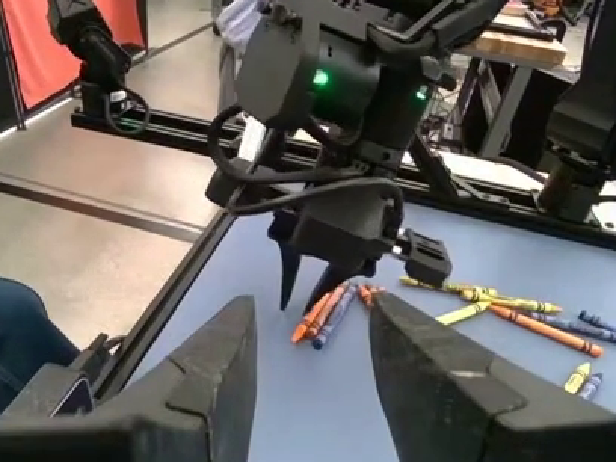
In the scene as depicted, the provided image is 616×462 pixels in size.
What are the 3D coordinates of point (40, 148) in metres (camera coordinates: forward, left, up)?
(2.243, 1.289, 0.396)

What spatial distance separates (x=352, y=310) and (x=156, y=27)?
4.09m

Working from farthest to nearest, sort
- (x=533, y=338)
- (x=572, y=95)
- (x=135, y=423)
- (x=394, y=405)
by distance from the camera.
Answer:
(x=572, y=95)
(x=533, y=338)
(x=394, y=405)
(x=135, y=423)

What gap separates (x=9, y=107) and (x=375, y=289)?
7.921ft

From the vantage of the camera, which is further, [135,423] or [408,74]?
[408,74]

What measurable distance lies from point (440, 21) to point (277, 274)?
0.25 meters

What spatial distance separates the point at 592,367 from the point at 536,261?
145mm

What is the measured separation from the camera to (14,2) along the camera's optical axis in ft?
6.94

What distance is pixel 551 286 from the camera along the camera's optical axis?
0.51 meters

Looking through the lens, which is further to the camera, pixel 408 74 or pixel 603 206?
pixel 603 206

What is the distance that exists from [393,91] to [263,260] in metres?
0.22

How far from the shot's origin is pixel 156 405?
0.192ft

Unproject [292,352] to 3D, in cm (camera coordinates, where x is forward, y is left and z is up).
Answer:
(37.9, 1.3, -9.4)

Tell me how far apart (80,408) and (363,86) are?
0.24 m

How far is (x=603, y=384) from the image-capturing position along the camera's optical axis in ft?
1.32

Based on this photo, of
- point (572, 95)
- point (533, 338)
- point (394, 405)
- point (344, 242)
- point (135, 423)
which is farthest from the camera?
point (572, 95)

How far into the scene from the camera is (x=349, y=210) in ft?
1.01

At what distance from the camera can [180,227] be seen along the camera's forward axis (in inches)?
73.82

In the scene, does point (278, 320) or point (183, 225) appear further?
point (183, 225)

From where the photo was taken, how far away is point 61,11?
60.1 centimetres

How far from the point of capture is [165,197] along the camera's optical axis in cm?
205.1

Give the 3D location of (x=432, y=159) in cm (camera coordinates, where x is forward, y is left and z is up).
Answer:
(57.6, -14.0, 8.1)

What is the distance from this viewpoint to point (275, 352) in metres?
0.38
